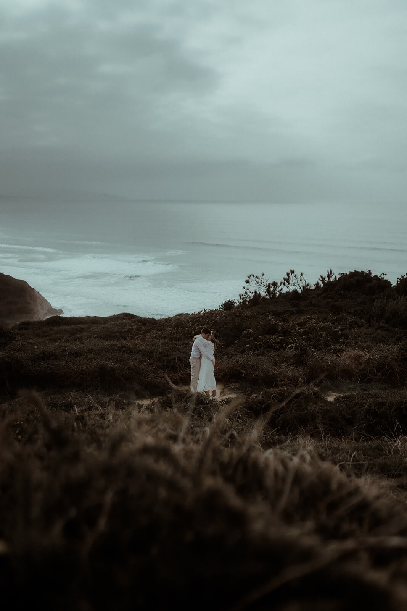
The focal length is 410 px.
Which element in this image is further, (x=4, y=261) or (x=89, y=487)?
(x=4, y=261)

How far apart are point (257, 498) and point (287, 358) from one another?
9508 millimetres

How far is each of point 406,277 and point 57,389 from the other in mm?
14147

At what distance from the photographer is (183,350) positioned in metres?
11.7

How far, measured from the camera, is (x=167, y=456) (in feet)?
6.58

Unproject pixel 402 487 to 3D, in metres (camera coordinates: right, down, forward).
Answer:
(1.93, 1.76, 3.99)

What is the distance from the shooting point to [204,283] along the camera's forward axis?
123 feet

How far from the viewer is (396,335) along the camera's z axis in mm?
12164

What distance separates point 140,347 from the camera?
37.9 feet

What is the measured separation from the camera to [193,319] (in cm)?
1514

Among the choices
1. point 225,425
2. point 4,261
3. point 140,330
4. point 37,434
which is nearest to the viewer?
point 37,434

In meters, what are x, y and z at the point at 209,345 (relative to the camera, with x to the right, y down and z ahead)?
(0.13, 0.93, 9.56)

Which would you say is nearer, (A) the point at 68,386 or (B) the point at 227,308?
(A) the point at 68,386

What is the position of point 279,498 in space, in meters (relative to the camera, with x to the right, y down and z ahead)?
(0.34, 0.87, 1.86)

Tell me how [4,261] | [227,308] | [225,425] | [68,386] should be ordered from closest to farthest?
[225,425], [68,386], [227,308], [4,261]

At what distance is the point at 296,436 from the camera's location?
5.95m

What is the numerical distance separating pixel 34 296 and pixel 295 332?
1640 cm

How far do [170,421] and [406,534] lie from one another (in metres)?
1.77

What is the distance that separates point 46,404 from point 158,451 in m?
4.76

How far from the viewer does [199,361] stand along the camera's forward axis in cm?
967

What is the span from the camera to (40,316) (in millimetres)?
22719

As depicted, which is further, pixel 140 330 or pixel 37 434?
pixel 140 330

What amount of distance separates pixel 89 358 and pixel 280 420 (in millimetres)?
5362
